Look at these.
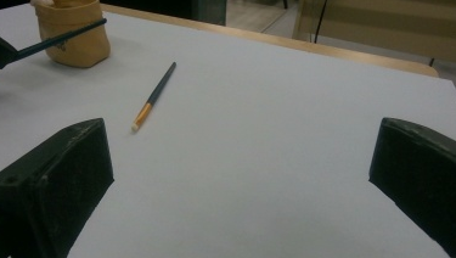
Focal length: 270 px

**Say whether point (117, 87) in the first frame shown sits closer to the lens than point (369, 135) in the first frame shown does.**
no

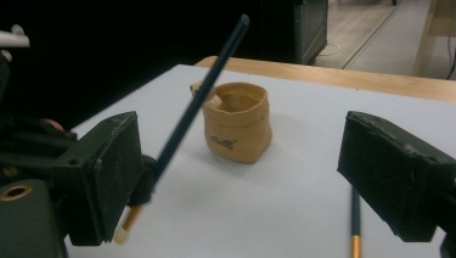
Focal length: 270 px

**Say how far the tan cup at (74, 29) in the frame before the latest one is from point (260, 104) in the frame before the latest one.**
about 24.3 cm

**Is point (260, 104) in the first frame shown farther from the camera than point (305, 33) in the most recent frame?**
no

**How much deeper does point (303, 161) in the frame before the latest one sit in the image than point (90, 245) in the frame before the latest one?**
about 6.9 cm

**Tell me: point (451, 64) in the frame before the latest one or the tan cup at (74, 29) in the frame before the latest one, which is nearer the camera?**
the tan cup at (74, 29) in the frame before the latest one

